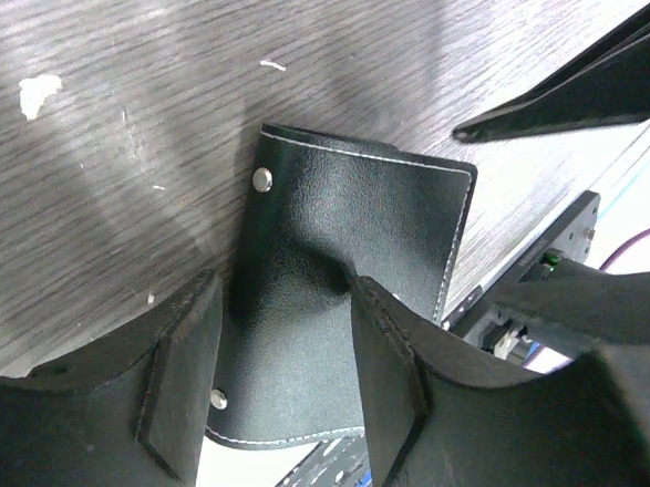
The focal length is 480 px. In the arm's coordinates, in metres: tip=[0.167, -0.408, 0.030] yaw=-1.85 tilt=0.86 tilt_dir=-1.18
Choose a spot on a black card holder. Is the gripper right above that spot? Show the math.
Black card holder: pixel (358, 205)
Where the gripper would land: (283, 281)
Error right in the picture ≈ 0.020 m
Error up in the picture ≈ 0.024 m
Picture right, in the arm's axes = (cos(yaw), sin(yaw)) = (cos(-1.85), sin(-1.85)) = (-0.276, -0.961)
Picture up, in the arm's axes = (-sin(yaw), cos(yaw)) = (0.961, -0.276)
Move = error right · picture right + error up · picture up = 0.020 · (-0.276, -0.961) + 0.024 · (0.961, -0.276) = (0.018, -0.026) m
Target = tip + move = (0.167, -0.408) + (0.018, -0.026) = (0.185, -0.434) m
Distance to move = √(0.018² + (-0.026)²) = 0.032 m
Lined up (within 0.02 m)? 0.032 ≥ 0.02, so no
